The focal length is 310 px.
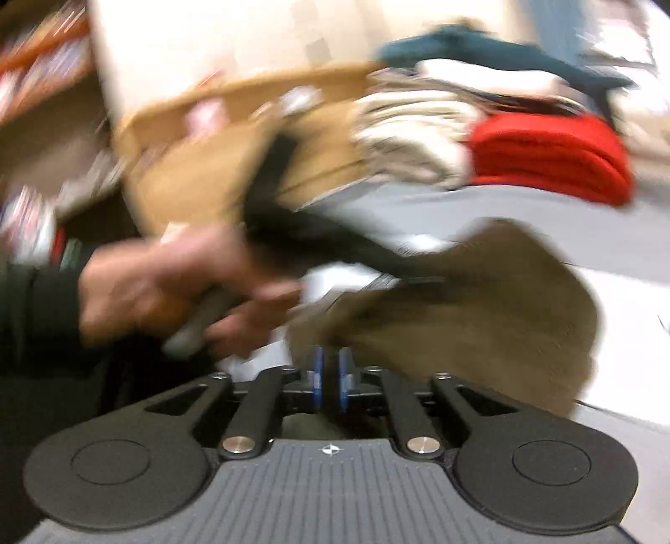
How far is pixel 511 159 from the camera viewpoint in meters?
0.84

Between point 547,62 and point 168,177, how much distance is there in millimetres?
1428

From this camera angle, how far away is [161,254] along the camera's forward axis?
0.21 m

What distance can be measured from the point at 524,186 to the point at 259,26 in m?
1.37

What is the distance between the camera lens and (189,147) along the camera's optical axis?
1000mm

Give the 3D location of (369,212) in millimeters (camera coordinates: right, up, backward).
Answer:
(119, 233, -1036)

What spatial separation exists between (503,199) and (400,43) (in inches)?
38.29

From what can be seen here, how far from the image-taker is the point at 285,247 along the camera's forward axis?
20.3 cm

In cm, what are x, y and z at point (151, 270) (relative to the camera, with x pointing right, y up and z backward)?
(-13.9, 0.9, -21.1)

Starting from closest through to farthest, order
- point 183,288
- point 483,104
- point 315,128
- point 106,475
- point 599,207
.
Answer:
point 106,475 < point 183,288 < point 599,207 < point 483,104 < point 315,128

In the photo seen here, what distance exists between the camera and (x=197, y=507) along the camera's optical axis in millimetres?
39

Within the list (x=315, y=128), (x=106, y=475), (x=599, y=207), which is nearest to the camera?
(x=106, y=475)

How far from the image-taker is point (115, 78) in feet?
2.90

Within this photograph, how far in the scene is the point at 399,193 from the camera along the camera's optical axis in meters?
1.16

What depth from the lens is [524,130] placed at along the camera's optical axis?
2.431 ft

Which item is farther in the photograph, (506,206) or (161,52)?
(161,52)

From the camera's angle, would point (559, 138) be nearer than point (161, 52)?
Yes

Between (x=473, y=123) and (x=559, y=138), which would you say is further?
(x=473, y=123)

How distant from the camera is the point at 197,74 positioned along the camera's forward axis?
1.06m

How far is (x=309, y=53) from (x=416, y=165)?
2.738ft

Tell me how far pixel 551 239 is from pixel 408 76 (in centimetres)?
92.1

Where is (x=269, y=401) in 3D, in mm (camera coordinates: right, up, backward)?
(-16, -30, -75)

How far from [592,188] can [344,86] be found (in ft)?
3.81
